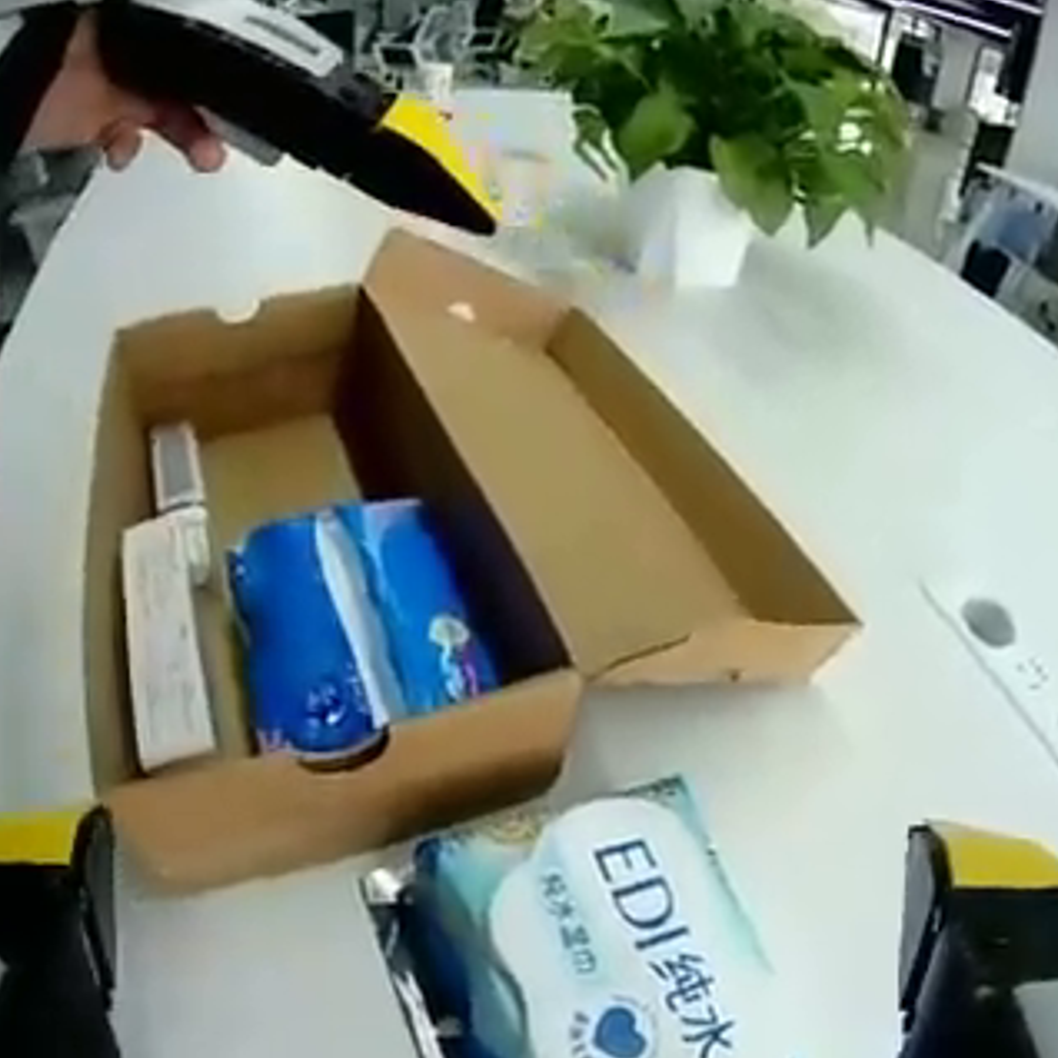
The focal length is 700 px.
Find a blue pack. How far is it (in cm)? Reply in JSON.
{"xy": [360, 640], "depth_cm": 24.4}
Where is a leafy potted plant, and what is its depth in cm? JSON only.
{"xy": [736, 121], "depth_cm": 50.8}
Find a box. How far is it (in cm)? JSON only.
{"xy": [613, 553], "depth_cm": 30.5}
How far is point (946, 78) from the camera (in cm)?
437.4
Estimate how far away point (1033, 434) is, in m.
0.536
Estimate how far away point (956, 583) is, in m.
0.378
